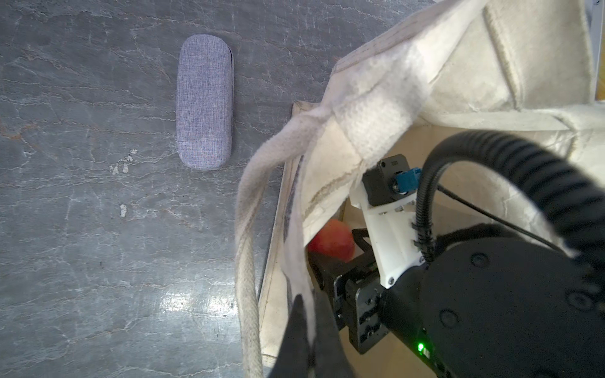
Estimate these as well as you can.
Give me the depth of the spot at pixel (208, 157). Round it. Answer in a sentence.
From the viewpoint of this photo, the spot at pixel (208, 157) is 0.26 m away.

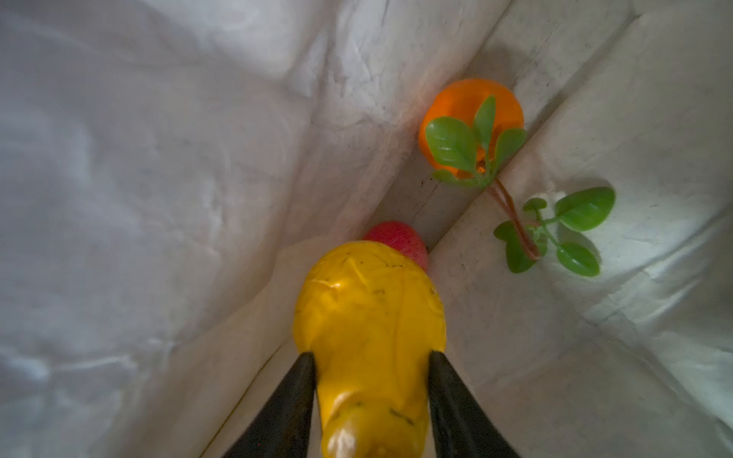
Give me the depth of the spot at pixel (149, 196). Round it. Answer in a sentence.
From the viewpoint of this photo, the spot at pixel (149, 196) is 0.06 m away.

